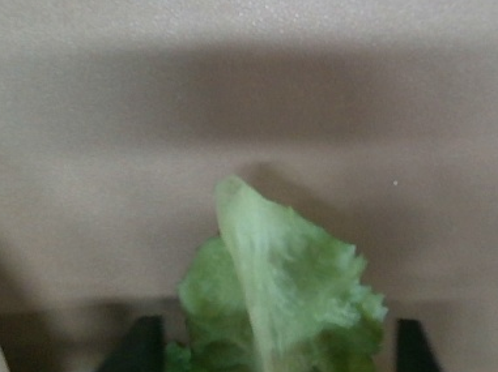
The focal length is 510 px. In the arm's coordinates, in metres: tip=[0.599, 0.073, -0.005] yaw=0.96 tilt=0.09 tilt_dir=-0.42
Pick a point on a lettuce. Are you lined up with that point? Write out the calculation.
Lettuce: at (275, 364)
Spot straight below the gripper: (283, 339)
Error right in the image ≈ -0.002 m
Error up in the image ≈ 0.006 m (measured in the arm's xy plane; from this camera angle, the point appears below the landing spot)
Image right, in the arm's axes = (cos(yaw), sin(yaw)) = (cos(0.96), sin(0.96)) = (0.574, 0.819)
Image up, in the arm's axes = (-sin(yaw), cos(yaw)) = (-0.819, 0.574)
Move = error right × image right + error up × image up = -0.002 × (0.574, 0.819) + 0.006 × (-0.819, 0.574) = (-0.006, 0.002) m
New position = tip + move = (0.599, 0.073) + (-0.006, 0.002) = (0.593, 0.075) m
Length of the move = √((-0.006)² + 0.002²) = 0.006 m
Lined up (within 0.02 m)? 0.006 < 0.02, so yes
